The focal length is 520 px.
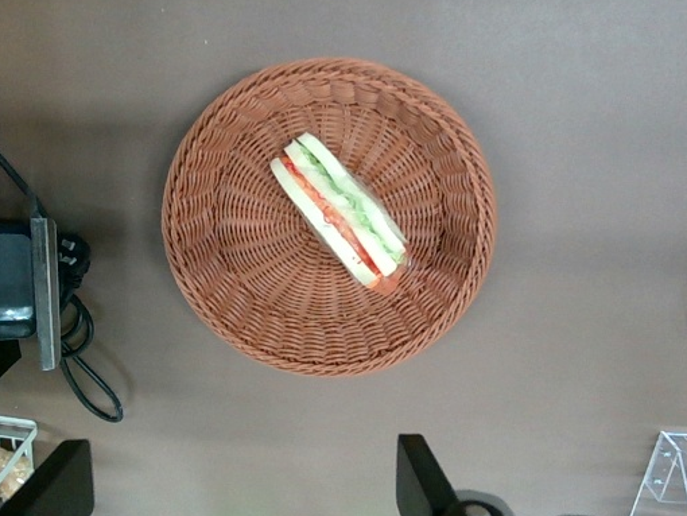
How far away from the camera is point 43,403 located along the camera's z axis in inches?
23.39

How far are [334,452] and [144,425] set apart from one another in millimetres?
229

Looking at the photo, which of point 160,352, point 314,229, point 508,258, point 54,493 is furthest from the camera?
point 160,352

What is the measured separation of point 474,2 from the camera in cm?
44.6

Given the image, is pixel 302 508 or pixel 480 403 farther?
pixel 302 508

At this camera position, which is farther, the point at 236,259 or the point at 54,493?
the point at 236,259

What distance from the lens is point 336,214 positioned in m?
0.41

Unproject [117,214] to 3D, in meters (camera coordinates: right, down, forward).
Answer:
(-0.226, -0.043, 0.510)

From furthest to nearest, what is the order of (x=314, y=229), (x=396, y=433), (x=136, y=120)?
1. (x=396, y=433)
2. (x=136, y=120)
3. (x=314, y=229)

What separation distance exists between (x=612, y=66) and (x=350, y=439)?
465 mm

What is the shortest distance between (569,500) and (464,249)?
0.39m

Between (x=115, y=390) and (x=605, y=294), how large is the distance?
0.55 meters

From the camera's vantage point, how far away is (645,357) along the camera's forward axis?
1.884 ft

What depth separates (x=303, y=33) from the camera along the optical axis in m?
0.45

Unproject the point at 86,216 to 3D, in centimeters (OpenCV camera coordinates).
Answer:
(-25.8, -4.2, 51.0)

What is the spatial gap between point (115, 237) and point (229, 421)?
249 millimetres

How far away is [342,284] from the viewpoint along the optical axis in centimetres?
52.4

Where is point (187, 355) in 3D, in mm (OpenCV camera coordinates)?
(-173, 108, 570)

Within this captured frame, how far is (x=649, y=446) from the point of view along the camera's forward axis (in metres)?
0.62

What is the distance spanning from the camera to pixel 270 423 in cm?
60.5

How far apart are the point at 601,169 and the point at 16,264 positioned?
0.55 meters

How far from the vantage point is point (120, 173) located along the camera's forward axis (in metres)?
0.49

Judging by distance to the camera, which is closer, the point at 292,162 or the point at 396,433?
the point at 292,162
